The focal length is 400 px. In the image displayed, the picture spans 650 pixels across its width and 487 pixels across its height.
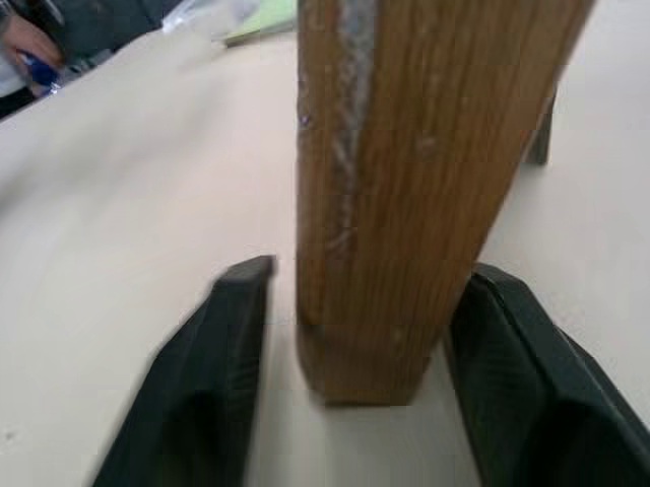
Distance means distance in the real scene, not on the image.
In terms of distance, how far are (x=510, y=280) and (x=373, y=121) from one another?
0.136ft

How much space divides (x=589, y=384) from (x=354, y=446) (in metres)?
0.048

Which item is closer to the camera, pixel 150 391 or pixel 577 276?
pixel 150 391

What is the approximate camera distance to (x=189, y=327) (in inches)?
2.69

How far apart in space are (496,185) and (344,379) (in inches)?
1.90

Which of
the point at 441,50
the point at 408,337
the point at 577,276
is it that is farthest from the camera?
the point at 577,276

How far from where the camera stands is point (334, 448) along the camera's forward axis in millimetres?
86

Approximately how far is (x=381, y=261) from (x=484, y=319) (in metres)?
0.023

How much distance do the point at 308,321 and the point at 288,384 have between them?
0.032 meters

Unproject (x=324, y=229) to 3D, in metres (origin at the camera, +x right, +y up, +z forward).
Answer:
(0.001, 0.002, 0.063)

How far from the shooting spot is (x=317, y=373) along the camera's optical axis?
0.269 feet

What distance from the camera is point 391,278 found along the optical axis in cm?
6.4

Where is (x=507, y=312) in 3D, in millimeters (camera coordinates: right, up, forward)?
(31, -12, 66)

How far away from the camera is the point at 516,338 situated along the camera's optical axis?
62 mm

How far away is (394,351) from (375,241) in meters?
0.025

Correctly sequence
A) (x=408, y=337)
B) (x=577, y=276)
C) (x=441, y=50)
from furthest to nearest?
(x=577, y=276) > (x=408, y=337) > (x=441, y=50)

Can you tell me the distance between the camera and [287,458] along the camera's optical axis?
0.086 m

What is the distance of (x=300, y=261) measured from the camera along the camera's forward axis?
7.0cm

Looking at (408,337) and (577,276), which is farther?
(577,276)

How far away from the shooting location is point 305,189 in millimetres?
63

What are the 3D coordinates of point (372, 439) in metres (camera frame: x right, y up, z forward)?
(0.011, -0.042, 0.085)

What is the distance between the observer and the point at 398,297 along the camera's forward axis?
0.067m

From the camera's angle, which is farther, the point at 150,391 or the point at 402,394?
the point at 402,394
